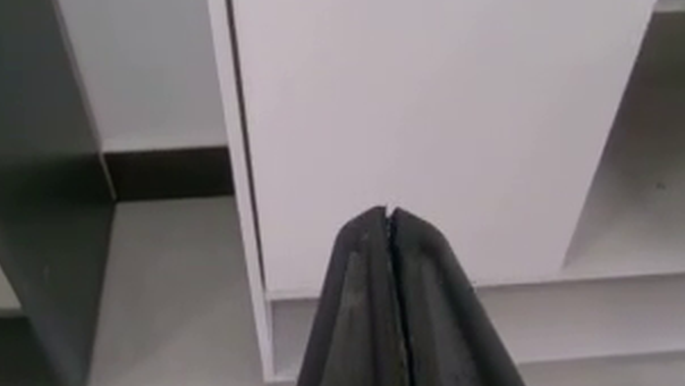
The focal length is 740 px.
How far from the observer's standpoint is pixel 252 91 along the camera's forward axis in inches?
20.03

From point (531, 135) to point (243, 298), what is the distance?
0.414 m

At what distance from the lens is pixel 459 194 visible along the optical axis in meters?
0.595

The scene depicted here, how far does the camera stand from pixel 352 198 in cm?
58.8

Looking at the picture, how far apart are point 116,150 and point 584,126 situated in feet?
1.849

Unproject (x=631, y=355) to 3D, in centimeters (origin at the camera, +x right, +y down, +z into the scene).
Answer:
(30.3, 17.1, 77.2)

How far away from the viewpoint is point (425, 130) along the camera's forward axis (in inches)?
21.50

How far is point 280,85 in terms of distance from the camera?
50.8 cm

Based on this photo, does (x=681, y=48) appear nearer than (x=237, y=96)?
No

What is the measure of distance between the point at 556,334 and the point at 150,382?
1.417ft

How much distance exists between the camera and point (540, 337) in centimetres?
77.9

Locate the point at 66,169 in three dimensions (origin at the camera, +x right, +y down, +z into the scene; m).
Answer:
(-0.283, -0.023, 0.762)

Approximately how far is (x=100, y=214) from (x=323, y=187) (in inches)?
15.90

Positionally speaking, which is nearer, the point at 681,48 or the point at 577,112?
the point at 577,112

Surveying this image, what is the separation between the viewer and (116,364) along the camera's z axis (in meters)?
0.777

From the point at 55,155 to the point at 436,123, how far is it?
0.398 meters

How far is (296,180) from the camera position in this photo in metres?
0.569

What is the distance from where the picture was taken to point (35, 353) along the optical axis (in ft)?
2.438

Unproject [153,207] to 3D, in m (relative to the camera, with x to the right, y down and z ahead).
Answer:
(-0.242, 0.020, 0.946)

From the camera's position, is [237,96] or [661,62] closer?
[237,96]

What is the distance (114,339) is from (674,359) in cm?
61.3
